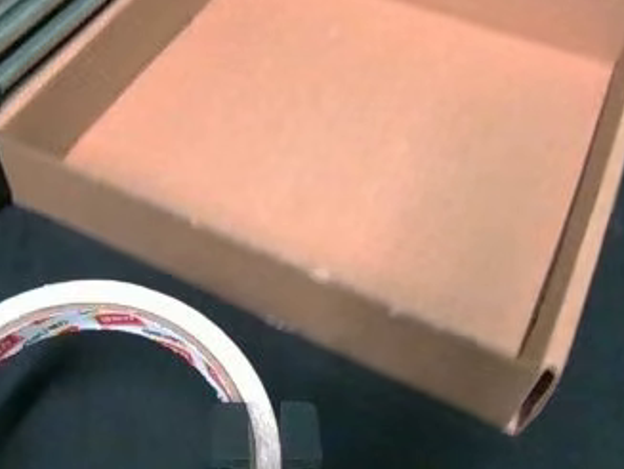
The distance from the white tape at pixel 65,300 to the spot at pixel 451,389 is 12 cm.
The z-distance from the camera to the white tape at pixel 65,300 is 18 cm.
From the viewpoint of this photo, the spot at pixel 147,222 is 24 cm away.
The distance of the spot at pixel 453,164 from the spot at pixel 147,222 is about 13 cm.
